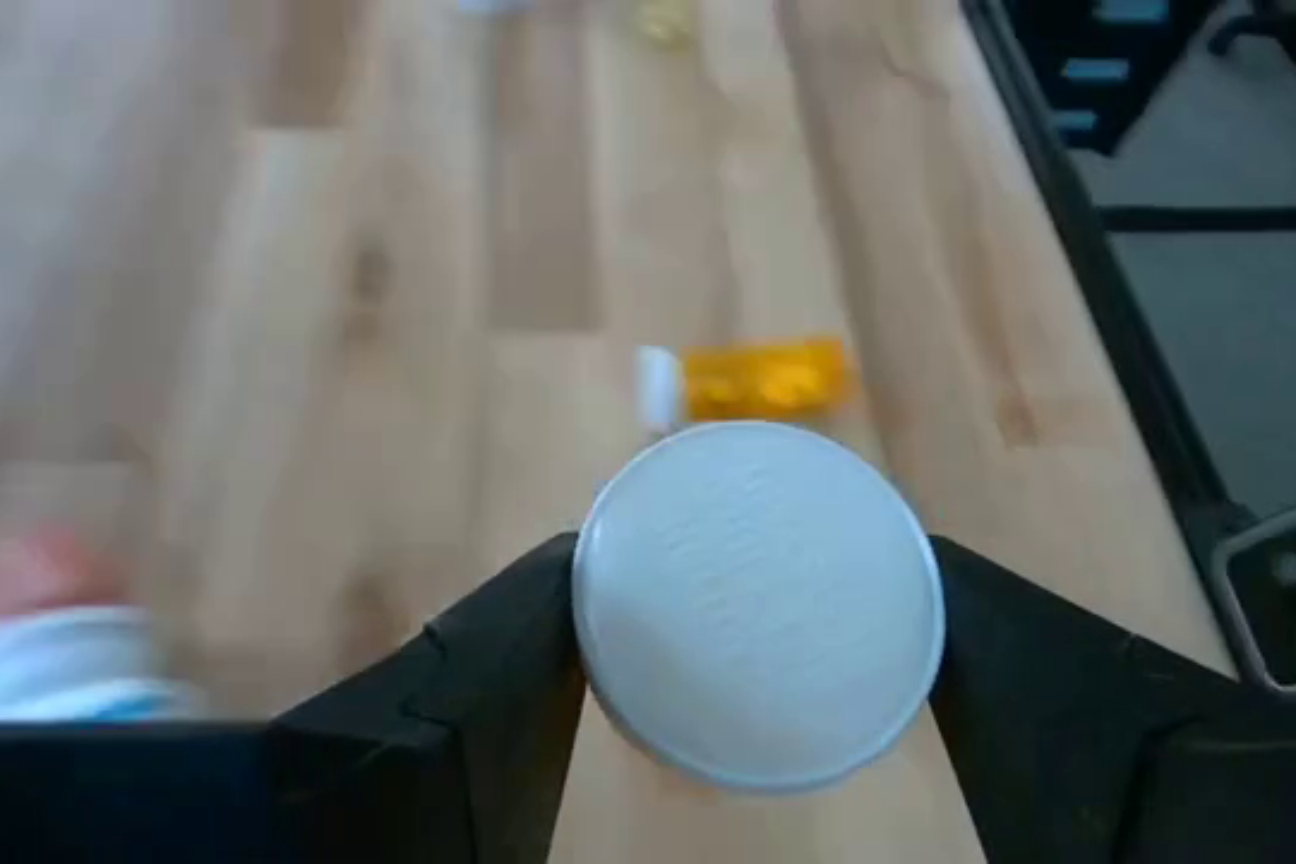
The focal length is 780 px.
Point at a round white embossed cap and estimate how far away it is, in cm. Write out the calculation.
Position in the image: (762, 598)
Edge pixels: (759, 423), (759, 790)
Apparent size = 790 - 423 = 367 px
Physical size ≈ 4.3 cm
Distance from the camera = focal length · physical size / apparent size = 780 · 4.3 / 367 = 9.1 cm
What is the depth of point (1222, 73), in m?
1.760
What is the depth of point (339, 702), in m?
0.061
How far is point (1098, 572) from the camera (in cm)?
23.9
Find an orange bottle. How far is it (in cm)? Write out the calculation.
Position in the image: (771, 382)
Edge pixels: (638, 389), (849, 380)
Apparent size = √((849 - 638)² + (389 - 380)²) = 211 px
Physical size ≈ 6.9 cm
Distance from the camera = focal length · physical size / apparent size = 780 · 6.9 / 211 = 25.5 cm
